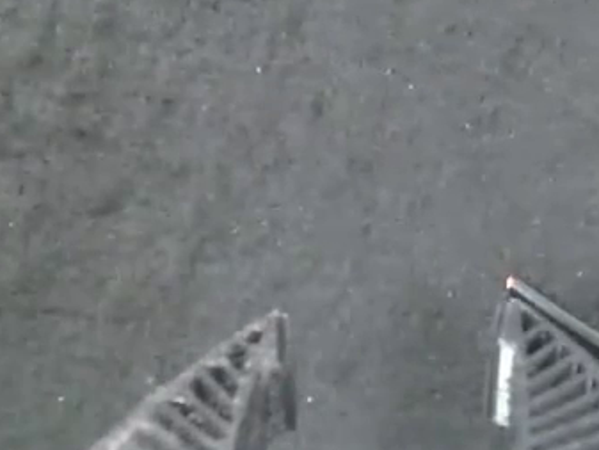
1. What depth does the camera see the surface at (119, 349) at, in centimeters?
Looks like 16.0 cm.
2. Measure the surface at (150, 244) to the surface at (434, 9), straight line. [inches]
Around 3.1 in.
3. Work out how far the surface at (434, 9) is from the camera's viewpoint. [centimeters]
It's roughly 17.2 cm from the lens.
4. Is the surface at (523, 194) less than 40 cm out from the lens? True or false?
True
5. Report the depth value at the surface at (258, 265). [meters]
Around 0.162 m.
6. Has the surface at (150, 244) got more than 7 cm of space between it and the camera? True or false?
True
